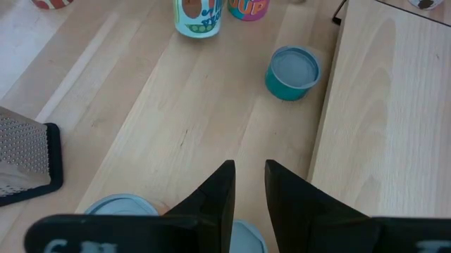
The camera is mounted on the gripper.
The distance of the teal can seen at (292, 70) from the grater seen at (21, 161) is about 298 millimeters.
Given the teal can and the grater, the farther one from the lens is the teal can.
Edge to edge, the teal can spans 73 millimeters.
